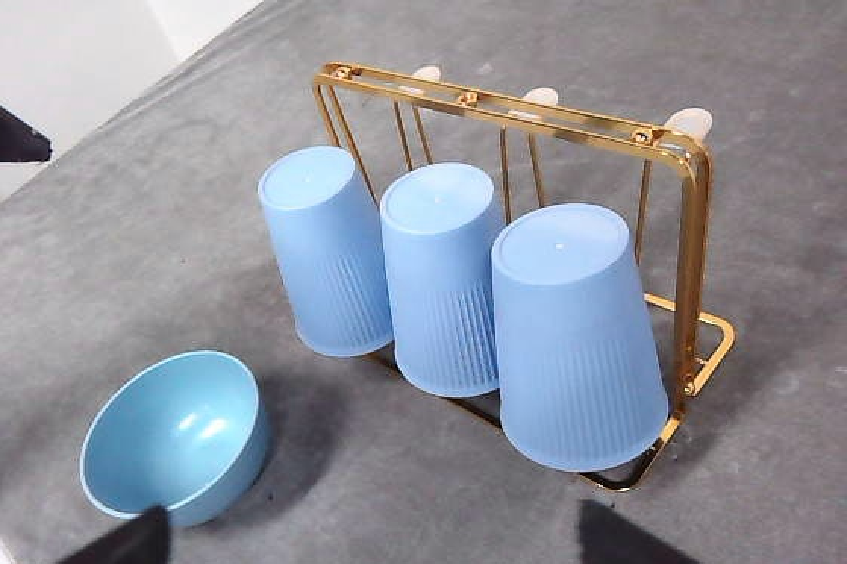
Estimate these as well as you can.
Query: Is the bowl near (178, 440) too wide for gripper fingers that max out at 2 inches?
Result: yes
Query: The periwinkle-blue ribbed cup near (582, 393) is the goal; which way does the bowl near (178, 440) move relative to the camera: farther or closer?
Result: closer
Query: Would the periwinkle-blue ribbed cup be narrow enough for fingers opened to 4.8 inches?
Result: yes
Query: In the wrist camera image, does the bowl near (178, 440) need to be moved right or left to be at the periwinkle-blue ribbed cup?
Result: right
